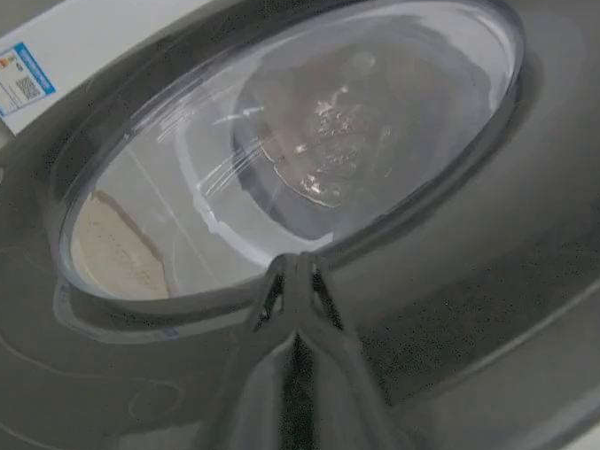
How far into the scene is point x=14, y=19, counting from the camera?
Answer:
68.0 centimeters
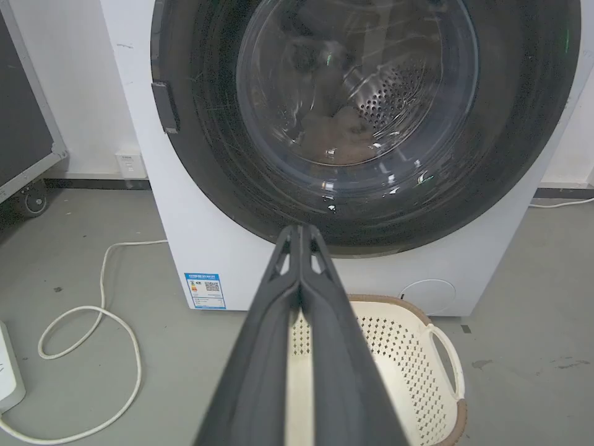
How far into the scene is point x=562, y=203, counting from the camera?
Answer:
102.2 centimeters
